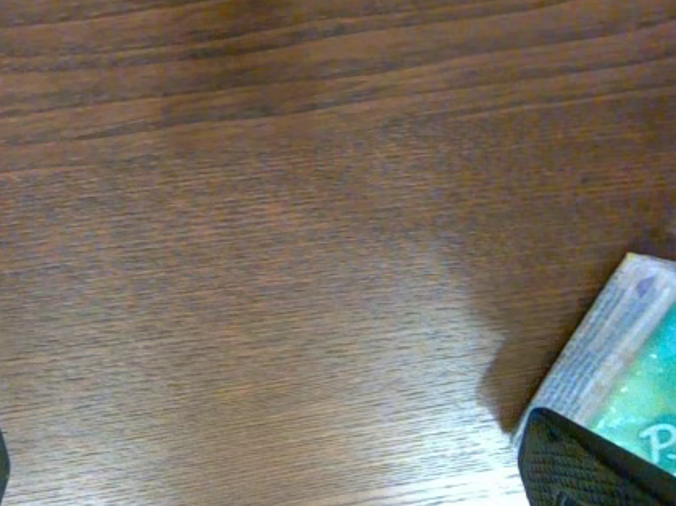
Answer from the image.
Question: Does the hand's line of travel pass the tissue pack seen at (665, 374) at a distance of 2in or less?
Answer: no

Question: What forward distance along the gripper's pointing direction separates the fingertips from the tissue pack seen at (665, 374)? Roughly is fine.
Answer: 3cm

